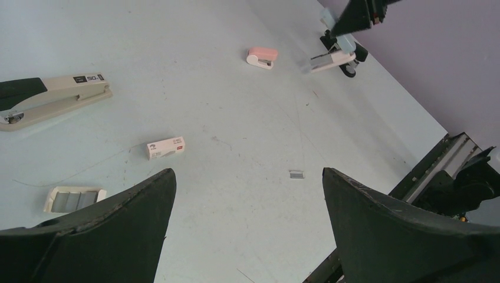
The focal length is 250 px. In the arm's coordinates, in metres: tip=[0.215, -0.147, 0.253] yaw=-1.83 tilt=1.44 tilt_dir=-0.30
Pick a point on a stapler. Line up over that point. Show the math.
Stapler: pixel (37, 98)
Spot straight below the gripper: (195, 244)
Gap right in the image ≈ -0.235 m
Gap up in the image ≈ 0.164 m
Image right, in the arm's axes = (cos(yaw), sin(yaw)) = (cos(-1.83), sin(-1.83)) = (-0.256, -0.967)
Image up, in the arm's axes = (-sin(yaw), cos(yaw)) = (0.967, -0.256)
Move = gap right × image right + gap up × image up = -0.235 × (-0.256, -0.967) + 0.164 × (0.967, -0.256) = (0.219, 0.185) m
Target = tip + move = (0.215, -0.147) + (0.219, 0.185) = (0.434, 0.038) m
Distance to move = √(0.219² + 0.185²) = 0.287 m
Lined up before the move (within 0.02 m)? 0.287 ≥ 0.02, so no
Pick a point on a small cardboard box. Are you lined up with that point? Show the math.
Small cardboard box: pixel (162, 148)
Spot straight below the gripper: (195, 244)
Gap right in the image ≈ -0.066 m
Gap up in the image ≈ 0.126 m
Image right, in the arm's axes = (cos(yaw), sin(yaw)) = (cos(-1.83), sin(-1.83)) = (-0.256, -0.967)
Image up, in the arm's axes = (-sin(yaw), cos(yaw)) = (0.967, -0.256)
Move = gap right × image right + gap up × image up = -0.066 × (-0.256, -0.967) + 0.126 × (0.967, -0.256) = (0.139, 0.032) m
Target = tip + move = (0.215, -0.147) + (0.139, 0.032) = (0.354, -0.115) m
Distance to move = √(0.139² + 0.032²) = 0.143 m
Lined up (within 0.02 m)? 0.143 ≥ 0.02, so no
